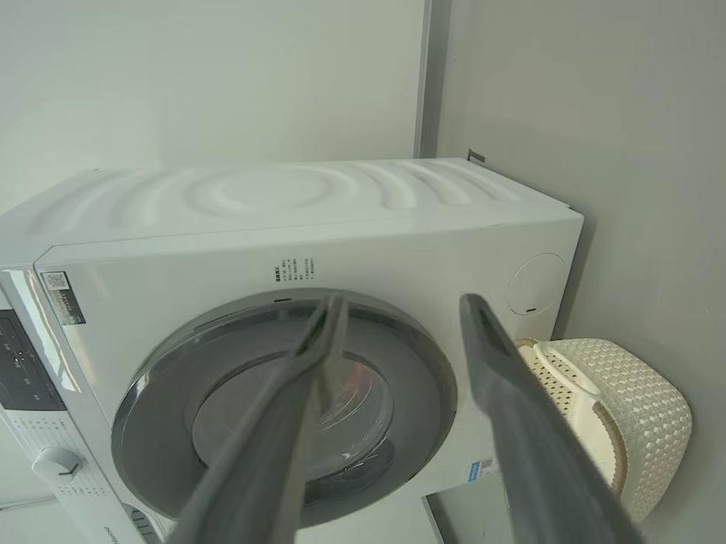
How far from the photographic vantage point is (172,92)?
0.852m

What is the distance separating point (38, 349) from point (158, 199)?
0.779 ft

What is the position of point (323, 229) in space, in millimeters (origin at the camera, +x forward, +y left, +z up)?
(463, 48, 52)

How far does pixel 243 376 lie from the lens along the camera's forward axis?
46.6 cm

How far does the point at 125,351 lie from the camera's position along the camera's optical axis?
0.449 meters

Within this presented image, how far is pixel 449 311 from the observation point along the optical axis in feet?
1.654

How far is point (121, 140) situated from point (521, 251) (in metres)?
0.879

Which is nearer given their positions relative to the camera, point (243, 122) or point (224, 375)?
point (224, 375)

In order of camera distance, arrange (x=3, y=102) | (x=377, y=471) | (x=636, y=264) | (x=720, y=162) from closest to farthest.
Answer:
1. (x=720, y=162)
2. (x=636, y=264)
3. (x=377, y=471)
4. (x=3, y=102)

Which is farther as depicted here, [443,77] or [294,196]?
[443,77]

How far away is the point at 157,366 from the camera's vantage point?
0.419 metres

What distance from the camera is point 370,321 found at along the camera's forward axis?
0.444m

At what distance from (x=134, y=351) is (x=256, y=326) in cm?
15.6

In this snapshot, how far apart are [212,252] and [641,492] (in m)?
0.539

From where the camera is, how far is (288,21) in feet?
2.713

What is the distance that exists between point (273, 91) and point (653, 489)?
3.209 feet

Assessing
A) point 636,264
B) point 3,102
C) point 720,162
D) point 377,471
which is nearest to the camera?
point 720,162

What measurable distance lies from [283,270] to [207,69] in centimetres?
63.2

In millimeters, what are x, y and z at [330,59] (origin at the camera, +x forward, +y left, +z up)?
(872, 72, 475)

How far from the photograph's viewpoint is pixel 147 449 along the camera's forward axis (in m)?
0.461

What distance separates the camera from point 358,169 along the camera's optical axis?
697 millimetres

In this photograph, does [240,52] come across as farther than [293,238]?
Yes

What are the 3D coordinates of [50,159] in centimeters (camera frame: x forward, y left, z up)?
(86.4, 68.3, 24.6)
